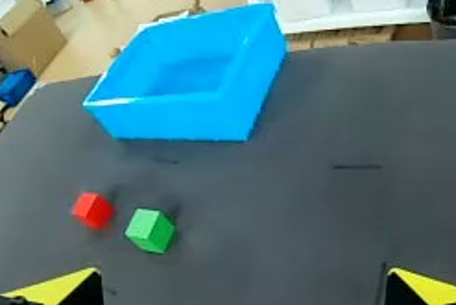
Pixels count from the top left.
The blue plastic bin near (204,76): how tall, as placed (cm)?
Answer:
7.2 centimeters.
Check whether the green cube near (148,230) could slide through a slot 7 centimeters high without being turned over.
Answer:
Yes.
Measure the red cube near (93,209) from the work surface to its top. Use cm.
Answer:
2.9 centimeters.
